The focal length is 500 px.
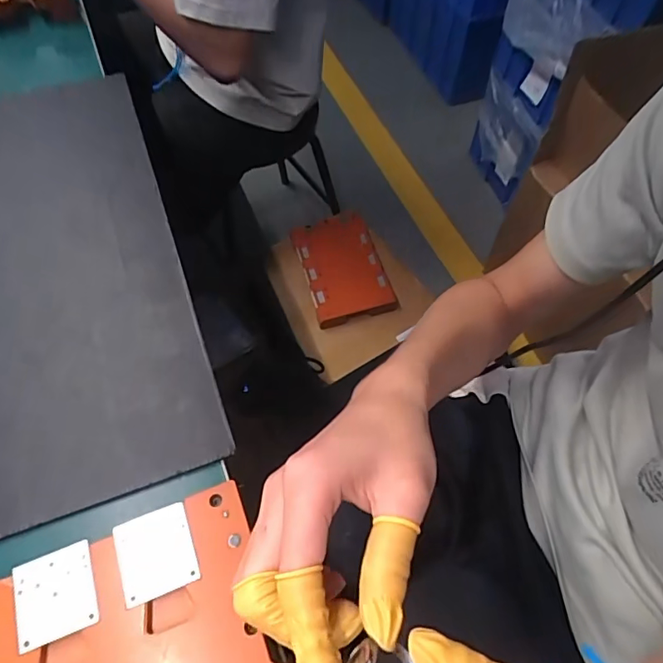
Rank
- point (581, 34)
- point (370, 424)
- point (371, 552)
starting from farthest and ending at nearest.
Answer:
point (581, 34) → point (370, 424) → point (371, 552)

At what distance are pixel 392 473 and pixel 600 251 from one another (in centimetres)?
24.7

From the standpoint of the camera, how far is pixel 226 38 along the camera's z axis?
0.625 m

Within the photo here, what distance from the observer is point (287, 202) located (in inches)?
62.34

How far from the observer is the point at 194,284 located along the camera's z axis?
1.187 metres

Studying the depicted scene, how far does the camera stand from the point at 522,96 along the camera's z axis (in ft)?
4.223

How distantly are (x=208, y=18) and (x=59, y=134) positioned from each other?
8.74 inches

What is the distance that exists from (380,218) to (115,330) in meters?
0.860

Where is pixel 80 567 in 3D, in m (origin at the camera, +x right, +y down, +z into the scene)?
(-0.152, 0.142, 0.301)

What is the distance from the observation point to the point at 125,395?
1.288 feet

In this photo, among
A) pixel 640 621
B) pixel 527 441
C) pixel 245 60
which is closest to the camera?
pixel 640 621

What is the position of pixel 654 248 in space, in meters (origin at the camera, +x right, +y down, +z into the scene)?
(0.218, -0.056, 0.336)

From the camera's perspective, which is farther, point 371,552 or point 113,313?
point 113,313

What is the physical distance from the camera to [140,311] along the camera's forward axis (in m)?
0.425

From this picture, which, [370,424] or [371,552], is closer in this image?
[371,552]

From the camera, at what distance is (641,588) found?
406 millimetres

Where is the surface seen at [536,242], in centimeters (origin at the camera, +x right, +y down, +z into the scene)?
(17.1, -7.5, 41.6)

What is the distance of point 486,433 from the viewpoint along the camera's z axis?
0.506 meters

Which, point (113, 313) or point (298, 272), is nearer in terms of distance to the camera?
point (113, 313)

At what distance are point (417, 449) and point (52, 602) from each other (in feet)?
0.770

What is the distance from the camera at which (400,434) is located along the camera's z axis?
0.241 metres

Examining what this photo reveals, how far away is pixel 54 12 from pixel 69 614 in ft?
2.245

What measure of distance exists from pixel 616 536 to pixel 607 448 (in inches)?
2.82
